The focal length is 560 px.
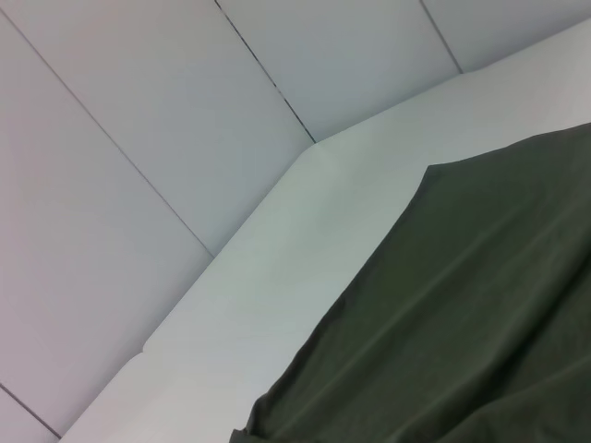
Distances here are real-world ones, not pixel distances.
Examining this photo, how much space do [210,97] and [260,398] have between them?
2.329 ft

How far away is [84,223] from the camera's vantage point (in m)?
0.91

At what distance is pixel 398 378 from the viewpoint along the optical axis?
438mm

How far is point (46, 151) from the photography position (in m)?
0.88

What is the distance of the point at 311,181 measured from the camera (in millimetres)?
1027

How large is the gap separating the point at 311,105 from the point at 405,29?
0.900 feet

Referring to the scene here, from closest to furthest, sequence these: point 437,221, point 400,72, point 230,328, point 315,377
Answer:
1. point 315,377
2. point 437,221
3. point 230,328
4. point 400,72

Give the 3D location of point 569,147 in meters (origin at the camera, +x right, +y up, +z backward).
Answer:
(0.263, 0.076, -0.554)

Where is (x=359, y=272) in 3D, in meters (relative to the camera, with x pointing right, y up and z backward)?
(0.066, -0.054, -0.620)

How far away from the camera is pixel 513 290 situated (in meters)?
0.43

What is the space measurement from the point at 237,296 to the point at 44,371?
316 mm

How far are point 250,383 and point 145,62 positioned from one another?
664 mm

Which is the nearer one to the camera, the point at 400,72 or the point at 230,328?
the point at 230,328

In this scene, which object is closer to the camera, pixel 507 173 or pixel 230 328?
pixel 507 173

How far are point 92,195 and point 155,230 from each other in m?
0.12

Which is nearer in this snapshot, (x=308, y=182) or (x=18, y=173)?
(x=18, y=173)

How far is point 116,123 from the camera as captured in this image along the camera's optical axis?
96.3 cm

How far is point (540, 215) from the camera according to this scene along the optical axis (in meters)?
0.49

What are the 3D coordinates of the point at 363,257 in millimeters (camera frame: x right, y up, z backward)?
(72, -39, -642)

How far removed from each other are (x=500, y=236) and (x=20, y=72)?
750mm

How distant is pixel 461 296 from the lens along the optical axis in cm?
47.0

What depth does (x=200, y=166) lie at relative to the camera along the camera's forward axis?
1067 millimetres

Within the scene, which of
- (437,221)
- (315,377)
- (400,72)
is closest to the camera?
(315,377)
